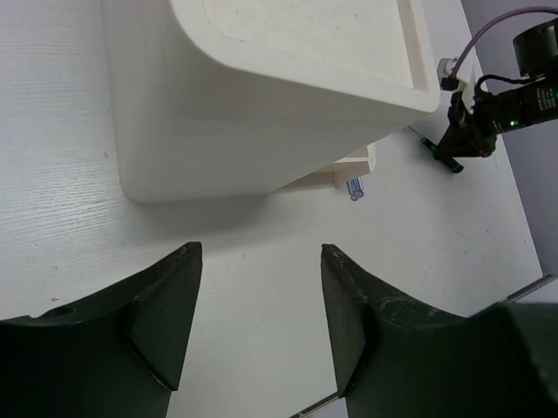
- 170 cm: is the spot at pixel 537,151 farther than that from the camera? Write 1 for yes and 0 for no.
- 0
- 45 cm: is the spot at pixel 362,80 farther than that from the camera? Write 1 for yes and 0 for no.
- 0
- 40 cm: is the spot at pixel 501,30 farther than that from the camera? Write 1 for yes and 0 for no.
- 1
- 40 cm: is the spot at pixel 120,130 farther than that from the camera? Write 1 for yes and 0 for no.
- 0
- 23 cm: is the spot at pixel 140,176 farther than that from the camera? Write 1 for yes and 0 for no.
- 1
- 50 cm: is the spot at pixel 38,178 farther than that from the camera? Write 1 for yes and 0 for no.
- 0
